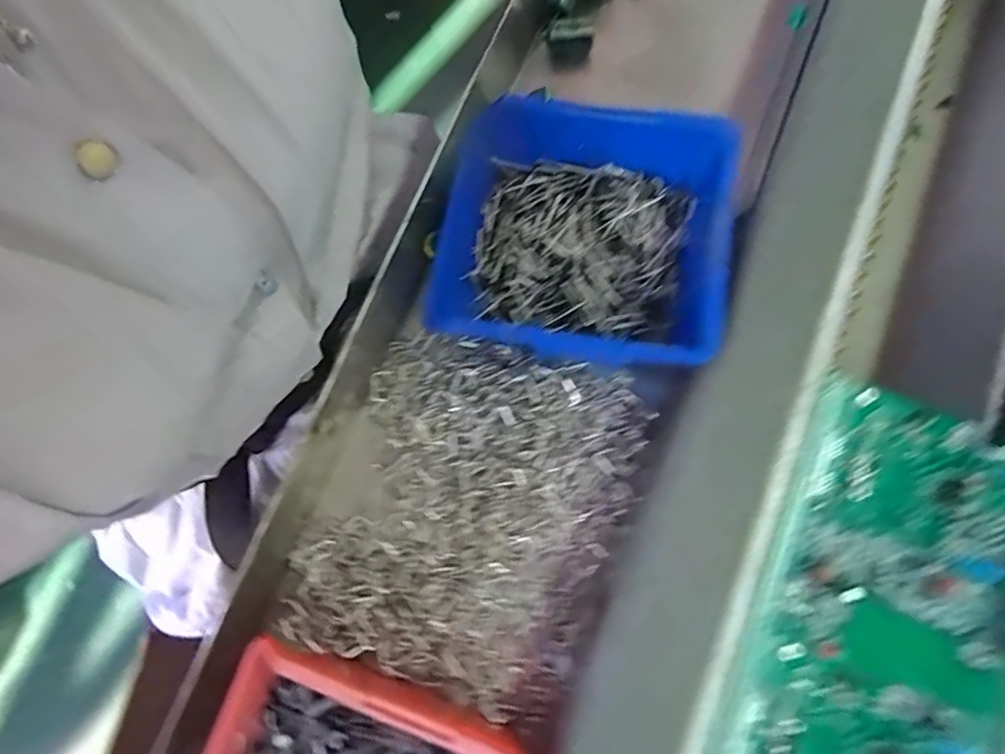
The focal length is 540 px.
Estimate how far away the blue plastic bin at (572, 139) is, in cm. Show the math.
Endpoints: (439, 230), (732, 230)
Actual size ≈ 14.3 cm
Size in the image = 732 - 439 = 293 px
Depth = focal length · actual size / size in the image = 540 · 14.3 / 293 = 26.4 cm
